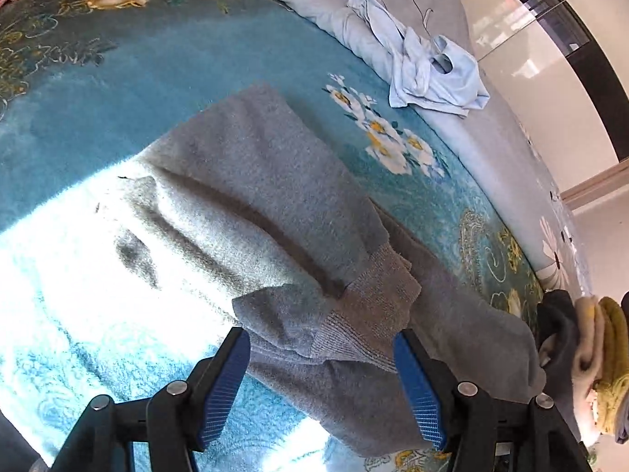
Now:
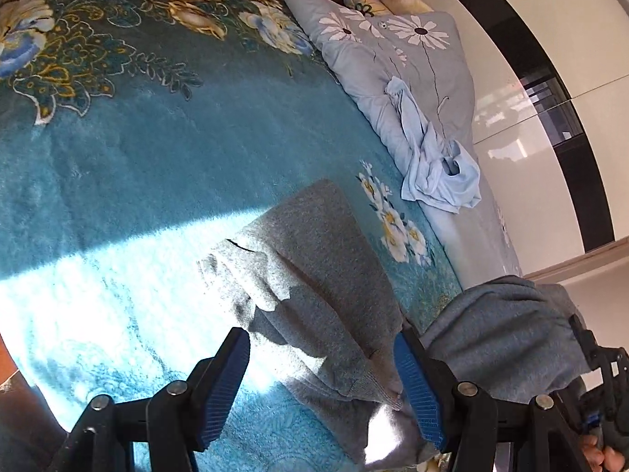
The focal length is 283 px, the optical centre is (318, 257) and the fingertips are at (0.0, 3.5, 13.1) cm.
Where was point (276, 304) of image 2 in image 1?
[170, 234]
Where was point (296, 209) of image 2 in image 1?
[202, 119]
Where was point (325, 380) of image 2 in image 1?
[265, 336]
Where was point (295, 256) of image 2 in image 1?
[201, 173]
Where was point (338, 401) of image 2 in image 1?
[305, 367]
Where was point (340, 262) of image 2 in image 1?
[278, 170]
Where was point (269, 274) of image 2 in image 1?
[158, 200]
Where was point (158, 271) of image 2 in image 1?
[61, 233]
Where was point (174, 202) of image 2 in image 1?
[78, 160]
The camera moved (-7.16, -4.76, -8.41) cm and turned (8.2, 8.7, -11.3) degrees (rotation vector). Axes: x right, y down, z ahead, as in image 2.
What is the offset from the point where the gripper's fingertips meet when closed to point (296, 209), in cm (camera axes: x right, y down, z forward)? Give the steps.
Match in image 1: (202, 119)
Lens distortion: too large to triangulate
Depth by eye: about 26.0 cm
Right of the camera = (x - centre x) * depth / focal length = (296 - 318) * 26.0 / 283 = -2.0 cm
Down from the camera = (y - centre y) * depth / focal length = (209 - 257) * 26.0 / 283 = -4.4 cm
Offset = (right, down, depth) - fingertips = (-2.0, -4.4, 26.0) - (0.0, 3.5, 13.1) = (-2.0, -7.9, 12.9) cm
If I closed now, would that point be between the fingertips? no
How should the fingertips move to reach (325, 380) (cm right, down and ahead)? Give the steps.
Match in image 1: (265, 336)
Lens distortion: small
Without the rotation = (265, 336) rotated by (-8.2, -8.7, 11.3) degrees = (195, 369)
Shift in x = 195 - 325 = -130 px
Pixels from centre = 195 - 318 = -123 px
Depth = (focal length * move right - pixels from centre * move ahead) / shift = (283 * (-7.16) - (-123) * (-8.41)) / (-130) = (-2026.28 - 1034.43) / (-130) = -3060.71 / (-130) = 23.5 cm
Right of the camera: about 0.6 cm
Down from the camera: about 10.9 cm
Offset = (right, down, depth) - fingertips = (0.6, 10.9, 23.5) - (0.0, 3.5, 13.1) = (0.6, 7.4, 10.4) cm
If I closed now, would that point be between the fingertips? no
